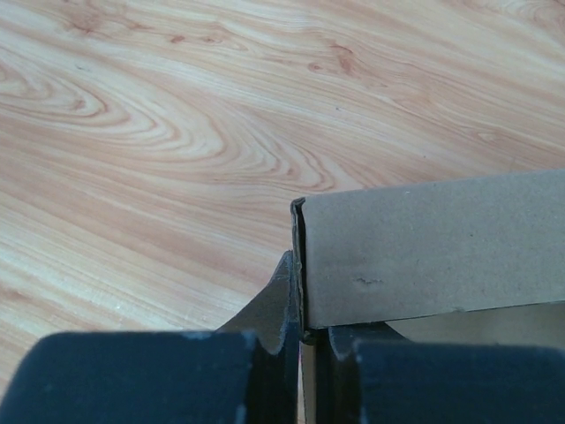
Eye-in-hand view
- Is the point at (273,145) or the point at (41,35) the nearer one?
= point at (273,145)
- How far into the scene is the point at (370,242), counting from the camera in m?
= 0.08
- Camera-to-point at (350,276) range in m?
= 0.08
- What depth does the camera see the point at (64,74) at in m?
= 0.27
